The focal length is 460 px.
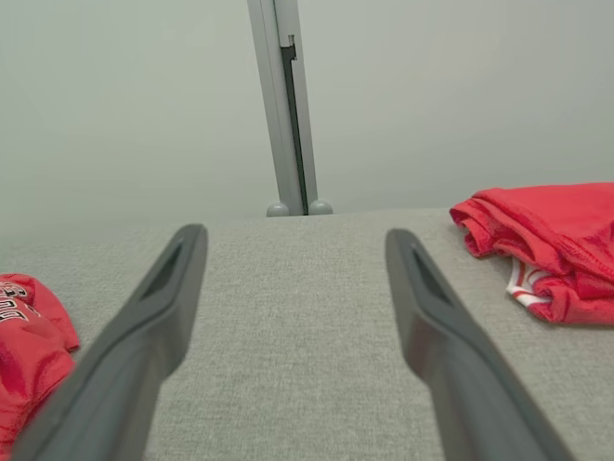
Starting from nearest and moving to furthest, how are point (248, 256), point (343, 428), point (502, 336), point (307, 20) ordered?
point (343, 428)
point (502, 336)
point (248, 256)
point (307, 20)

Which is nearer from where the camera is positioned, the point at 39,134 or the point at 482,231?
the point at 482,231

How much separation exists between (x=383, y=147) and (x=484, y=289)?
0.408m

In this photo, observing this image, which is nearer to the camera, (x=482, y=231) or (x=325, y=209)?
(x=482, y=231)

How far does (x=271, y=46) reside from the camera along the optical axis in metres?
0.624

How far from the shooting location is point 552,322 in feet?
0.847

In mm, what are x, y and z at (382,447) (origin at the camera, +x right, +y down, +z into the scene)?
(34, 98, 208)

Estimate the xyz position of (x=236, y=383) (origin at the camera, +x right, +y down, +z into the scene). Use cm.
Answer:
(-3.9, 8.3, 24.9)

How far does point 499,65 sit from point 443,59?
75 mm

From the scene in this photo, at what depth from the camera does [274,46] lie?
62.4cm

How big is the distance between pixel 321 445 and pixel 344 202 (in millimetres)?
538

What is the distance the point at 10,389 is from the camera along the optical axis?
228 mm

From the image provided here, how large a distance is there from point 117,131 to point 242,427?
60.6 cm

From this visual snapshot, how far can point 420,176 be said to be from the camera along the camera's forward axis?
2.263ft

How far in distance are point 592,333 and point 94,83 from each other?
0.697m

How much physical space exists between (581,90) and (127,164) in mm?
680

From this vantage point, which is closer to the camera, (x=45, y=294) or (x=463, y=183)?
(x=45, y=294)

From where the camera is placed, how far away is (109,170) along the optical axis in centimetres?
74.1

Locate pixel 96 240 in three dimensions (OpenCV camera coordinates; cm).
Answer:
(-20.8, 0.9, 44.3)

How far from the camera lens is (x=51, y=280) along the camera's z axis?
1.208 ft

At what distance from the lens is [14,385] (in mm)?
229

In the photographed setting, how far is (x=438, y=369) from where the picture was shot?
7.6 centimetres

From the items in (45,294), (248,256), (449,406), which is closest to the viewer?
(449,406)
